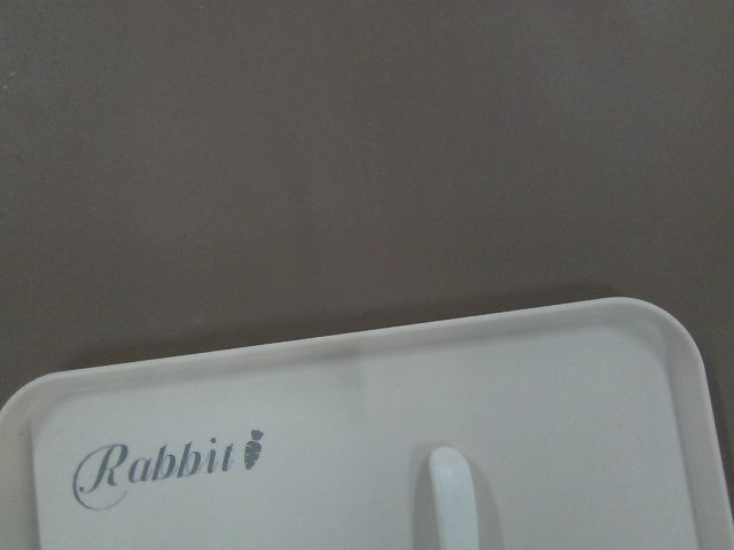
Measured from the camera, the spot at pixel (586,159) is 0.25 m away.
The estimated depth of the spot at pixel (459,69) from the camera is 0.25 m.
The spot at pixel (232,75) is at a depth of 0.25 m.
